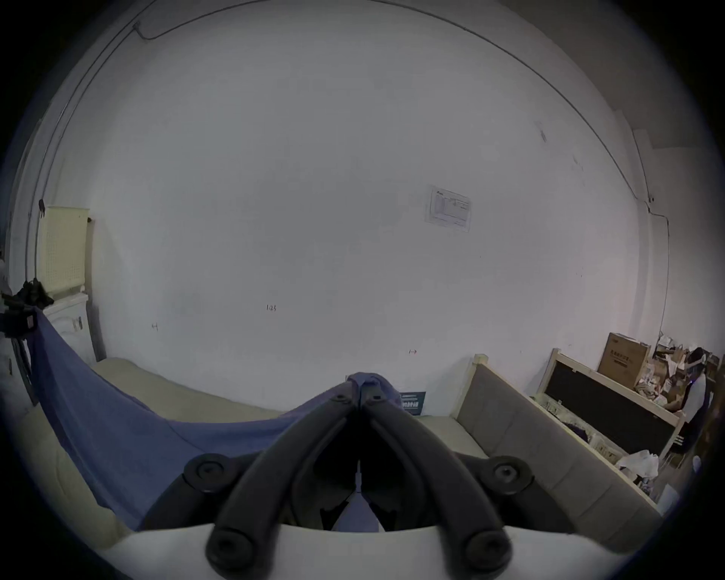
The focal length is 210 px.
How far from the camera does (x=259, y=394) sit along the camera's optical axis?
0.826m

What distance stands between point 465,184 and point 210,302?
48.02 inches

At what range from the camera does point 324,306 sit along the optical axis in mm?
820

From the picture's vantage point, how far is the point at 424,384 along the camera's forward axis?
940 mm

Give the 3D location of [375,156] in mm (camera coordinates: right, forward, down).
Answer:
(51, 756, -538)

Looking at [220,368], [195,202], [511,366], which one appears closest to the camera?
[195,202]

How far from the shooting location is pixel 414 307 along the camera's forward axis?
874 mm

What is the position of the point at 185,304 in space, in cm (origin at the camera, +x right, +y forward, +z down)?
(-76.9, 72.7, 6.1)

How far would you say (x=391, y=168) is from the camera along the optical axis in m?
0.773

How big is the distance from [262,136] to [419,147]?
668mm

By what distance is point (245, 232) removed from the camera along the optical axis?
73.3 centimetres

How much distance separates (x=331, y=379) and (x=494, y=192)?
3.810ft

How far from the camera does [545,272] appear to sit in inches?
38.14

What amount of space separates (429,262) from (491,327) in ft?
1.618

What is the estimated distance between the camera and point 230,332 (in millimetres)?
774

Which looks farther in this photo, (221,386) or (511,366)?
(511,366)

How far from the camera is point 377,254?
0.820m

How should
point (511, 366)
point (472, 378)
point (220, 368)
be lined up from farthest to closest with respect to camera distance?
point (511, 366)
point (472, 378)
point (220, 368)

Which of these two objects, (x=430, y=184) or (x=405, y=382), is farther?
(x=405, y=382)

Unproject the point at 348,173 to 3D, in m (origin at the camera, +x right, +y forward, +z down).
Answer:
(-0.055, 0.755, -0.454)

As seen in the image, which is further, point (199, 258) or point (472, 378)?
point (472, 378)

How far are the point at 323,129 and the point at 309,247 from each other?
19.73 inches

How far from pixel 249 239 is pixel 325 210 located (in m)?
0.317
